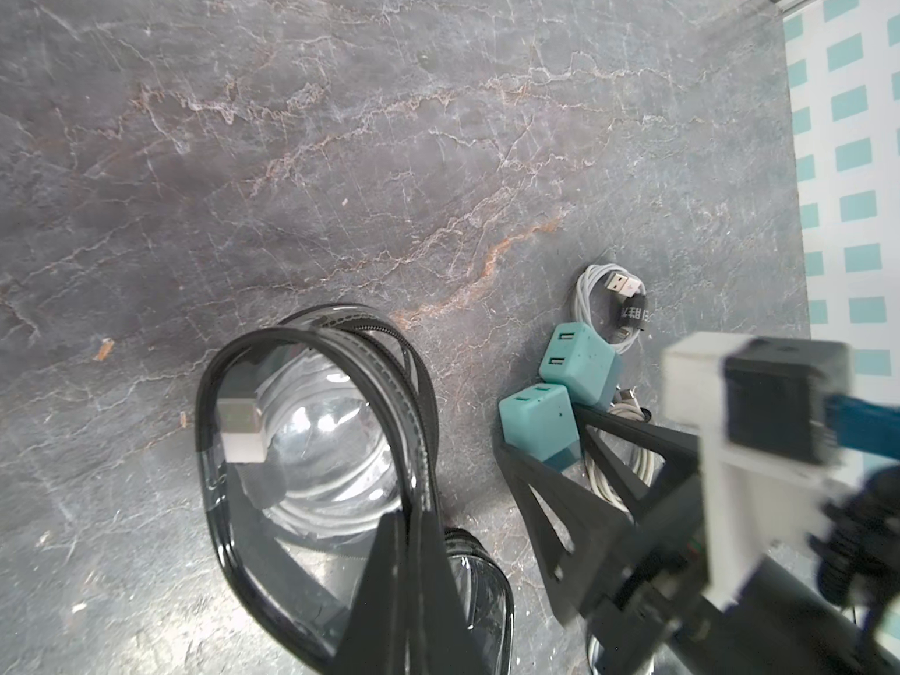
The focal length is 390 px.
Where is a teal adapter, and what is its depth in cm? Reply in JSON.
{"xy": [582, 362], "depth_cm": 24.7}
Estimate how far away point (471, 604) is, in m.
0.187
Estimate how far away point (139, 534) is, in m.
0.157
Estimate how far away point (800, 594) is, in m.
0.154
